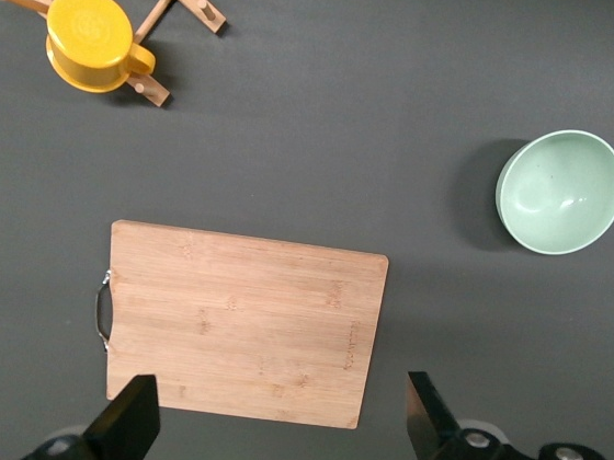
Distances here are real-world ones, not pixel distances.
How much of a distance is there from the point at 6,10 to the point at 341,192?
415 millimetres

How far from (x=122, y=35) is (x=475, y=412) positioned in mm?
603

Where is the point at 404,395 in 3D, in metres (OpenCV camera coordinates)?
(0.129, 0.221, 0.558)

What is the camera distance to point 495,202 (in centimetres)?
50.6

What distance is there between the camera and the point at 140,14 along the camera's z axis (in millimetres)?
463

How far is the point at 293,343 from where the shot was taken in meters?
0.529

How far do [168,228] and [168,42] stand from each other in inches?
8.17

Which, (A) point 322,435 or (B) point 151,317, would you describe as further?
(A) point 322,435

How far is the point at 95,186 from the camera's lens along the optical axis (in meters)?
0.501

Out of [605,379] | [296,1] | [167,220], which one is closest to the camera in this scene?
[296,1]

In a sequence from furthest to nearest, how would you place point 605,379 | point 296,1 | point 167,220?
point 605,379 → point 167,220 → point 296,1

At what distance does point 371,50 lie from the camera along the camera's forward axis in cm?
47.2

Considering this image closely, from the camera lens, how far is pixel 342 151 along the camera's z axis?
0.494 metres

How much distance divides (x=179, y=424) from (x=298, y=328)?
218 mm

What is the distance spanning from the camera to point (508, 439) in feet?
1.876

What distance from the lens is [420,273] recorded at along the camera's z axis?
0.524m

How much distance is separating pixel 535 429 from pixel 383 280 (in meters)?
0.313

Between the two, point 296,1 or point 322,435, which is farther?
point 322,435

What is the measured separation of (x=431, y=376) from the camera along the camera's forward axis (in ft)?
1.811

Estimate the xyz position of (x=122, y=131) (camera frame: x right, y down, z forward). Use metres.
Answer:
(-0.212, -0.112, 0.489)

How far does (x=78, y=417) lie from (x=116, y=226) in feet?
0.914

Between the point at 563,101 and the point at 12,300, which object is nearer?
the point at 563,101

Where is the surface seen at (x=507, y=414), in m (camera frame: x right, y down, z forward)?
(0.271, 0.251, 0.564)
